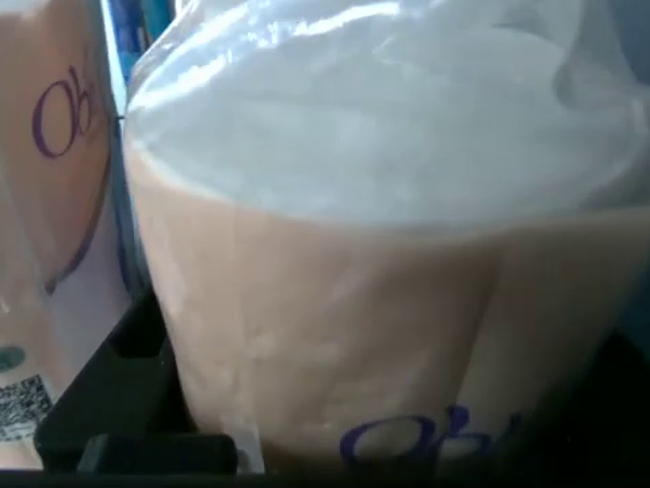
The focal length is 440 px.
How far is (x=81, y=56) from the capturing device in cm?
12.9

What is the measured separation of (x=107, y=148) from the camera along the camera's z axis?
0.499 ft

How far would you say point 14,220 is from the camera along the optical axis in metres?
0.118

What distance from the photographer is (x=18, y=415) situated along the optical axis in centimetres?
15.0

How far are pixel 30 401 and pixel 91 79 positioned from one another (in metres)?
0.110

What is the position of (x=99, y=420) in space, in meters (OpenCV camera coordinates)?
(-0.035, 0.028, 0.068)

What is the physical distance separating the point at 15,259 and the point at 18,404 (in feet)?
0.190

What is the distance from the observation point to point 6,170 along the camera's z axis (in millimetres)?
111

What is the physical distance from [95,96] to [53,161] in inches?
1.13

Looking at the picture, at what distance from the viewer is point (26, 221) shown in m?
0.121

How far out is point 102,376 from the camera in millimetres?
77

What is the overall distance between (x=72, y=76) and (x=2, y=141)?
0.029 m

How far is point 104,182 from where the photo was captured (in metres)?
0.151

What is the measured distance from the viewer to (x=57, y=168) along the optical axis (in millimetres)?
125

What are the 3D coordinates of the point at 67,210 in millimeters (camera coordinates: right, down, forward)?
(-78, -10, 132)

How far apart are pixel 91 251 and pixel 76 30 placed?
0.068 metres

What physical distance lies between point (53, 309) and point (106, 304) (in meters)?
0.024

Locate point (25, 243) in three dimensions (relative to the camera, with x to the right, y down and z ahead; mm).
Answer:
(-84, 0, 123)
